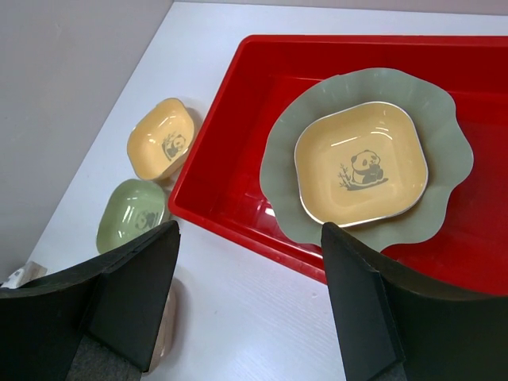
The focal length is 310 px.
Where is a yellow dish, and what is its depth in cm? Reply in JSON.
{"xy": [362, 171], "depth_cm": 36.8}
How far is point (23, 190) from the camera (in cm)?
63.2
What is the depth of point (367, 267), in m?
0.09
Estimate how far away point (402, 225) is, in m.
0.31
